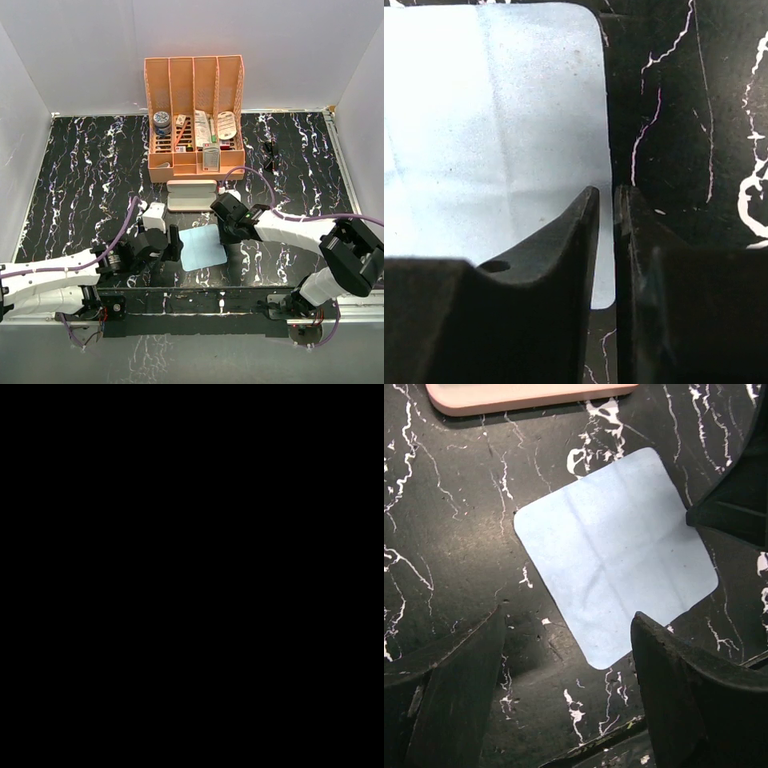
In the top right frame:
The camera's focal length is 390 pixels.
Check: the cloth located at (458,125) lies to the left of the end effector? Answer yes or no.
yes
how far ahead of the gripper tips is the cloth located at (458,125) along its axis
Still 22 mm.
